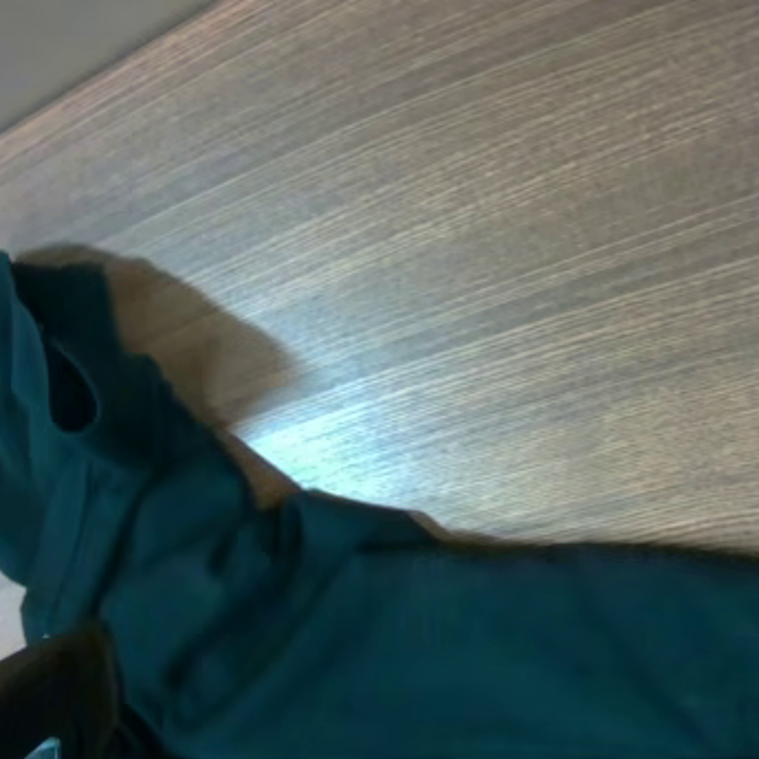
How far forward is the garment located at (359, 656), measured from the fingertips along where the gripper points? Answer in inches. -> 8.4
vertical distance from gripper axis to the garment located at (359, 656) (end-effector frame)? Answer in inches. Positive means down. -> 8.3
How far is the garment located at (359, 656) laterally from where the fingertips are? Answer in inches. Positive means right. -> -2.5
